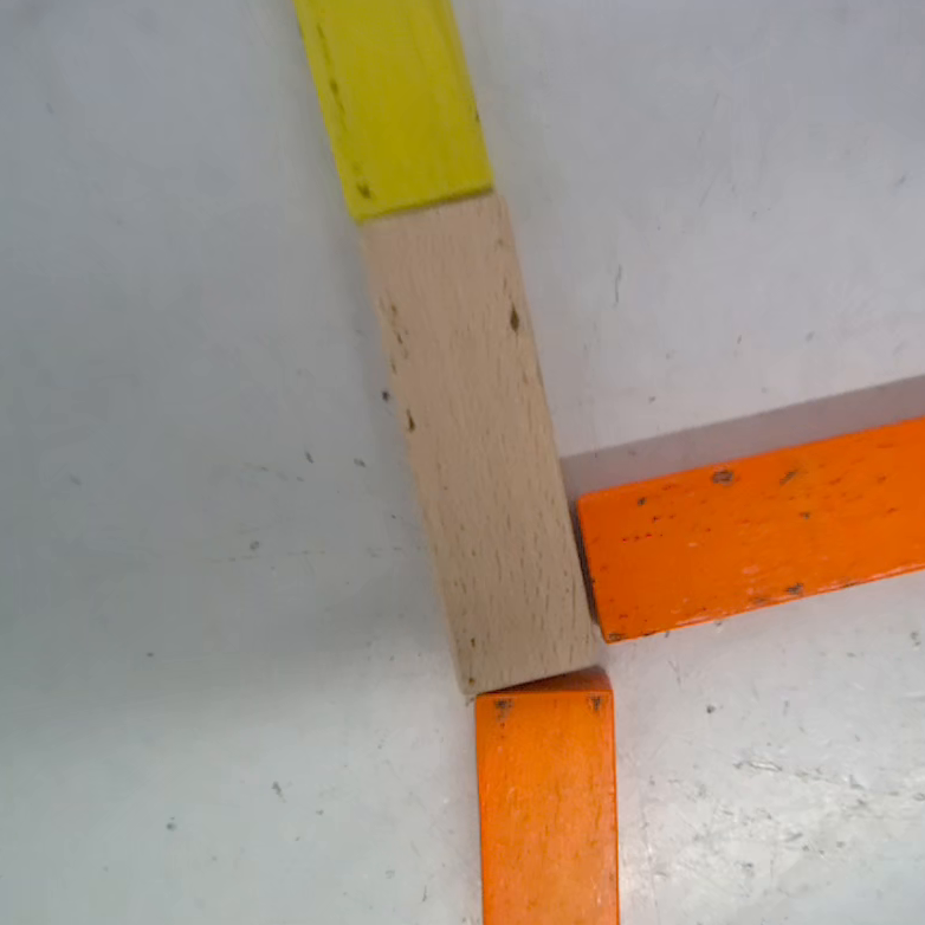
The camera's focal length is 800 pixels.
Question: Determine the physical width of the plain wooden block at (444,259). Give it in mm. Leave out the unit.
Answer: 27

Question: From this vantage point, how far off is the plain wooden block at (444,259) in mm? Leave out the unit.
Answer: 146

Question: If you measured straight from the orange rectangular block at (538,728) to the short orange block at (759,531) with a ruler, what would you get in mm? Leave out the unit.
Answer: 57

